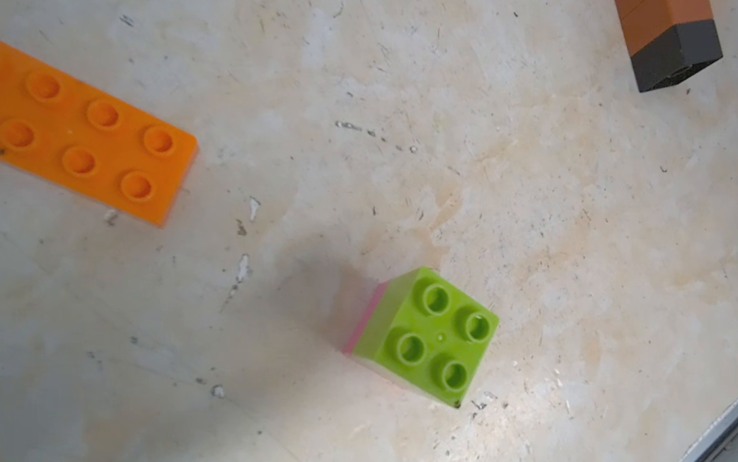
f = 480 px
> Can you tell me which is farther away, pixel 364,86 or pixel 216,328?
pixel 364,86
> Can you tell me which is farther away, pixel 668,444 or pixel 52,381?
pixel 668,444
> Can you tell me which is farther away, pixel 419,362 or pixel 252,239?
pixel 252,239
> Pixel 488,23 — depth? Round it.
roughly 9 inches
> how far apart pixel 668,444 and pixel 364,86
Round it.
roughly 9 inches
